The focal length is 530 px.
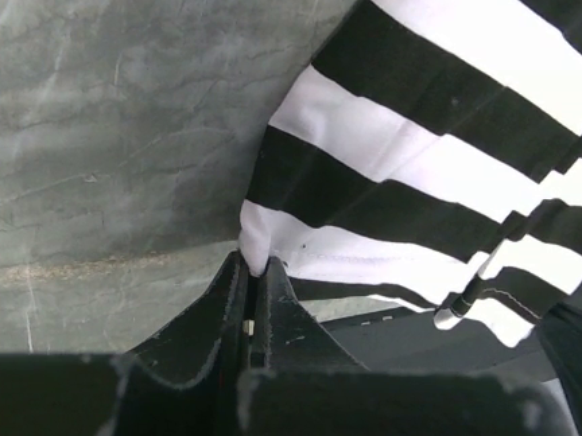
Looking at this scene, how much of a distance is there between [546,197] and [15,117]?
0.171 m

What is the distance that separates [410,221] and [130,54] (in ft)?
0.323

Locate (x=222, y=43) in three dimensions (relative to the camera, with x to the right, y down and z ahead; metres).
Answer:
(-0.015, -0.039, 0.116)

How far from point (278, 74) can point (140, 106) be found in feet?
0.110

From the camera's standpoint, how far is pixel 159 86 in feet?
0.385

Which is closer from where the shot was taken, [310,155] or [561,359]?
[310,155]

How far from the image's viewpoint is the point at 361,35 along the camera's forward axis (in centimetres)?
12.3

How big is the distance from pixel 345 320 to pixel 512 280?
7.1 centimetres

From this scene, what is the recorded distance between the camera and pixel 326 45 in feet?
0.412

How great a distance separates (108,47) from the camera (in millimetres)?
107

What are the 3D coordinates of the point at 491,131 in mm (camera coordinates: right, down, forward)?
(59, -26, 156)

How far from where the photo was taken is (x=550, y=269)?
0.222m

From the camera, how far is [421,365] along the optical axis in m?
0.274

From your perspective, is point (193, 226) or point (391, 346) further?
point (391, 346)

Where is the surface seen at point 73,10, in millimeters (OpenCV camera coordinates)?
(-42, -40, 99)

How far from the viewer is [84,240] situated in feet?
0.460

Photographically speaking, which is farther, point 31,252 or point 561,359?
point 561,359

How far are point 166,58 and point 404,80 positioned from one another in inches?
2.33

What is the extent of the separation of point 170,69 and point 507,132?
10.1 centimetres

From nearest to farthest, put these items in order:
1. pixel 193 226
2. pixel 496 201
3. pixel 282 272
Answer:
pixel 282 272 → pixel 193 226 → pixel 496 201

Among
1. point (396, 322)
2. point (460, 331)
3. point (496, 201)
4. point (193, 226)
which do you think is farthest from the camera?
point (460, 331)

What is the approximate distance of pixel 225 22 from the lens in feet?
0.370

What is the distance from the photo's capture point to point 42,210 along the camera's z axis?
129mm
